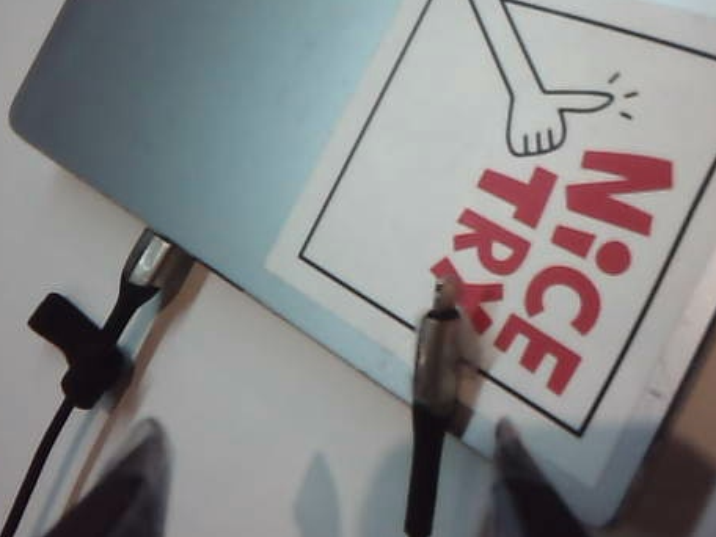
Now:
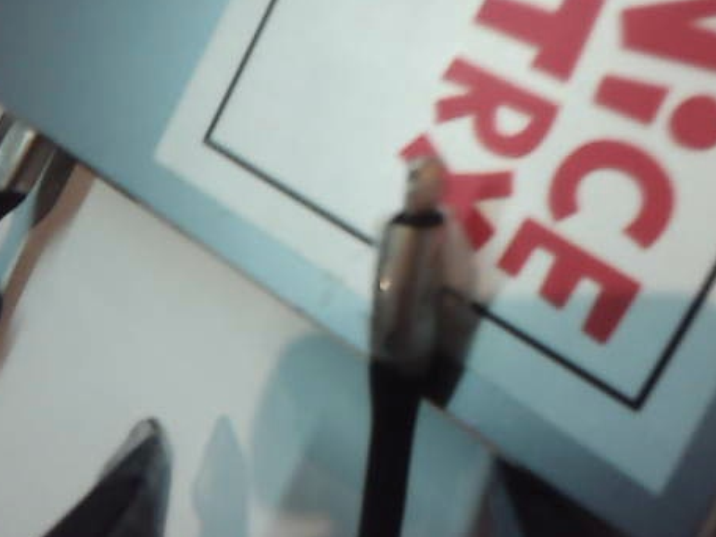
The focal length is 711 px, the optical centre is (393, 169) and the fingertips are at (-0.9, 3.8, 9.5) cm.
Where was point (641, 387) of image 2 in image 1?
[582, 422]
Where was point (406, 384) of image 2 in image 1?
[435, 421]
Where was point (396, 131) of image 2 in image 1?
[428, 255]
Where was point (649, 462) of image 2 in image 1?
[587, 470]
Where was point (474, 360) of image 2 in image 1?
[480, 406]
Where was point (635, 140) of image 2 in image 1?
[576, 267]
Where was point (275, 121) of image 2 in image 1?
[347, 245]
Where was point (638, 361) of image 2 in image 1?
[580, 406]
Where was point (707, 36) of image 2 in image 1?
[617, 205]
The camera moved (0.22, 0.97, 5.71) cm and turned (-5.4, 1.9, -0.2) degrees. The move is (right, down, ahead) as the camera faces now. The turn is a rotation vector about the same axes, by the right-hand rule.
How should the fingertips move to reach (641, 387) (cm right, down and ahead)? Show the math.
Match in image 1: (582, 422)
Lens distortion: small
Without the rotation = (582, 422) rotated by (5.4, -1.9, 0.2) degrees = (551, 348)
Disparity in x = 551 − 641 = -90 px
Pixels from centre = 551 − 393 = 158 px
Depth = (focal length × move right − pixels from centre × move ahead) ÷ disparity = (711 × 0.22 − 158 × 5.71) ÷ (-90) = (156.42 − 902.18) ÷ (-90) = -745.76 ÷ (-90) = 8.3 cm
Right of the camera = (x − centre x) × depth ÷ focal length = (641 − 393) × 8.3 ÷ 711 = 2.9 cm
Down from the camera = (y − centre y) × depth ÷ focal length = (387 − 169) × 8.3 ÷ 711 = 2.5 cm
Offset = (right, down, depth) − fingertips = (2.9, 2.5, 8.3) − (-0.9, 3.8, 9.5) = (3.8, -1.3, -1.2) cm
If I closed now, would that point be between the fingertips? maybe
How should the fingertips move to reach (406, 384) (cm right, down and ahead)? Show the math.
Match in image 1: (435, 421)
Lens distortion: small
Without the rotation = (435, 421) rotated by (5.4, -1.9, 0.2) degrees = (410, 348)
Disparity in y = 348 − 384 = -36 px
Pixels from centre = 348 − 169 = 179 px
Depth = (focal length × move down − pixels from centre × move ahead) ÷ disparity = (711 × 0.97 − 179 × 5.71) ÷ (-36) = (689.67 − 1022.09) ÷ (-36) = -332.42 ÷ (-36) = 9.2 cm
Right of the camera = (x − centre x) × depth ÷ focal length = (406 − 393) × 9.2 ÷ 711 = 0.2 cm
Down from the camera = (y − centre y) × depth ÷ focal length = (384 − 169) × 9.2 ÷ 711 = 2.8 cm
Offset = (right, down, depth) − fingertips = (0.2, 2.8, 9.2) − (-0.9, 3.8, 9.5) = (1.1, -1.0, -0.3) cm
If I closed now, would that point be between the fingertips? maybe
